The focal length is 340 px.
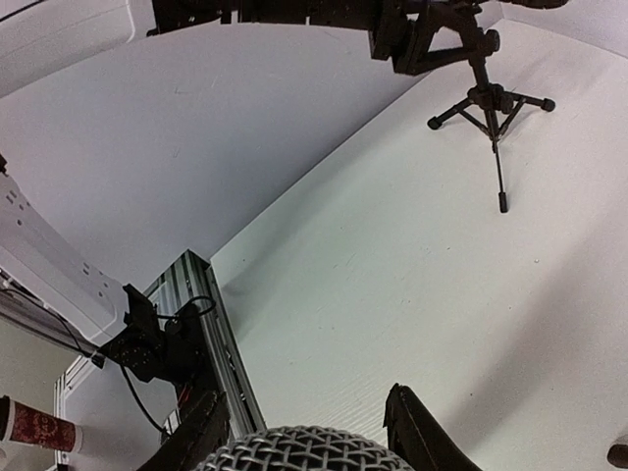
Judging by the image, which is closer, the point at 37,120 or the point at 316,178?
the point at 37,120

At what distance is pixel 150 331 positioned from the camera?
1.116ft

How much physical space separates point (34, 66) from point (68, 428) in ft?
2.125

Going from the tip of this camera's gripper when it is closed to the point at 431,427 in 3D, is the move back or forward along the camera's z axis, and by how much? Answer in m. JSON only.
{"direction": "back", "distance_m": 0.025}

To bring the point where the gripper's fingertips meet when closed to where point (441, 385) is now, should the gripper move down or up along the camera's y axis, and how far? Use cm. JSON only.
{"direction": "down", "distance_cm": 8.3}

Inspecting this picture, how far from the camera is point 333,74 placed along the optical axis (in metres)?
0.456

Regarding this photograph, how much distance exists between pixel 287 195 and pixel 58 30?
0.405 m

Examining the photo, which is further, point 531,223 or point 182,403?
point 182,403

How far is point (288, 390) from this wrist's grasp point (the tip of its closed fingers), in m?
0.284

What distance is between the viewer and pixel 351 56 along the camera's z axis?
449 mm

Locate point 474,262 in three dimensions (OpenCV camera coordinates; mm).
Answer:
(169, 26, 312)

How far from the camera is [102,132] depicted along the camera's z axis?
374 mm

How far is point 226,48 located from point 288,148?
0.596 feet

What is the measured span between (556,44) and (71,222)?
0.811 metres

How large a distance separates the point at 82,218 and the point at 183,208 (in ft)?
0.530

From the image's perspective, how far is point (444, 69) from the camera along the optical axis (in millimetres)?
488

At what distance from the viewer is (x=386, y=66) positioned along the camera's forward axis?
0.478 meters

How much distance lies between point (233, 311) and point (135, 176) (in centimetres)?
23.7

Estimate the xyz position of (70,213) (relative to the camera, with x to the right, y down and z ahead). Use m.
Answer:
(-0.351, -0.034, 0.415)

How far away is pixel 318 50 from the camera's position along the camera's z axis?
42.5cm

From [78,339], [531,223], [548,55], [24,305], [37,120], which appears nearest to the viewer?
[531,223]

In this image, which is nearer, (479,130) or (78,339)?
(479,130)

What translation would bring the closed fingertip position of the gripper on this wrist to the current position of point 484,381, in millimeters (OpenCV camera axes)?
(156, 75, 156)

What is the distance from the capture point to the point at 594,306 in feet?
0.723

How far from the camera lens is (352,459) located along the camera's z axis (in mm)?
65

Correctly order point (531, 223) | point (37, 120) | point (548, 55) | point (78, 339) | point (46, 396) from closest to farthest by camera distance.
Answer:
1. point (531, 223)
2. point (37, 120)
3. point (548, 55)
4. point (78, 339)
5. point (46, 396)

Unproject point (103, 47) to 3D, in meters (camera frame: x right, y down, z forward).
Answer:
(-0.141, -0.131, 0.179)
